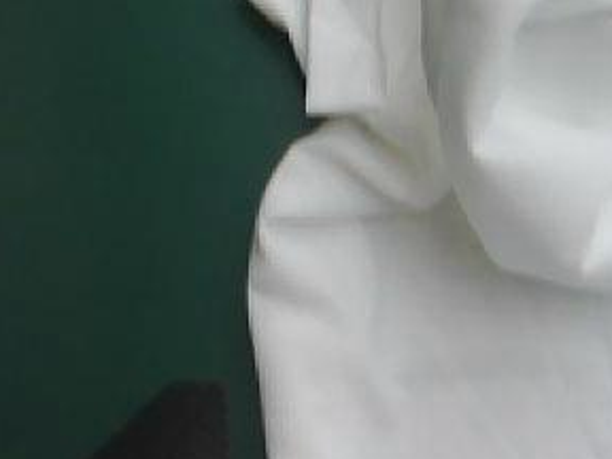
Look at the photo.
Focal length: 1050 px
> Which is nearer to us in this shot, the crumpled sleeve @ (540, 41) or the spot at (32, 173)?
The crumpled sleeve @ (540, 41).
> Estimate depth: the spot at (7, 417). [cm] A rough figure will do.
Roughly 32 cm.
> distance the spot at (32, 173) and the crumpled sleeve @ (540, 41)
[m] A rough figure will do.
Roughly 0.16 m.
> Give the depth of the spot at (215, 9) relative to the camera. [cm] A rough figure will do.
Roughly 35 cm.
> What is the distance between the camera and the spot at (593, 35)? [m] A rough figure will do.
Roughly 0.27 m.
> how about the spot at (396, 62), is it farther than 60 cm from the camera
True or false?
False.
